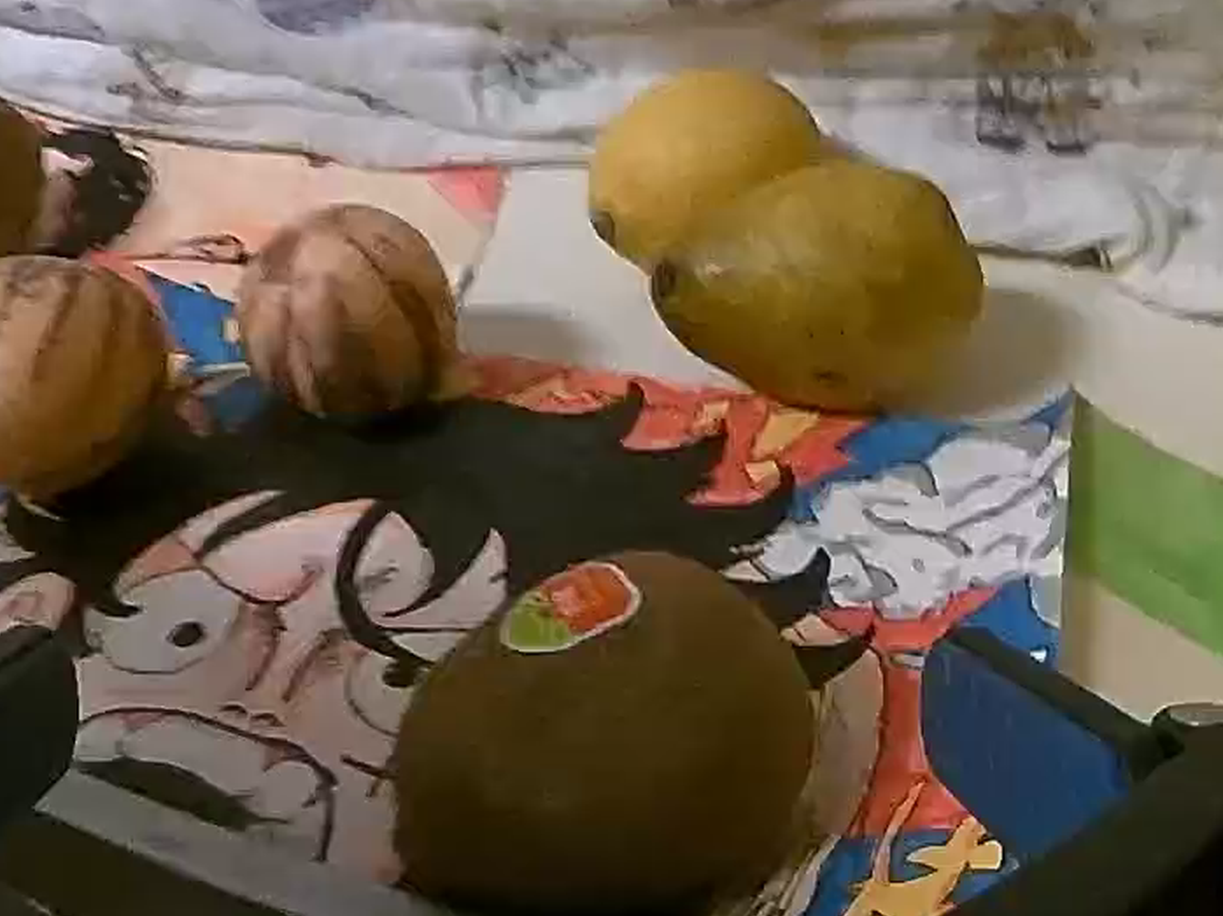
**Question:** Would the striped melon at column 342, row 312 be cut away before the middle if you cropped the photo bit by bit from its right side?
**Answer:** no

**Question:** If the striped melon were slid sideways to the nearer side edge of the photo, which edge would it reach, left or right?
**Answer:** left

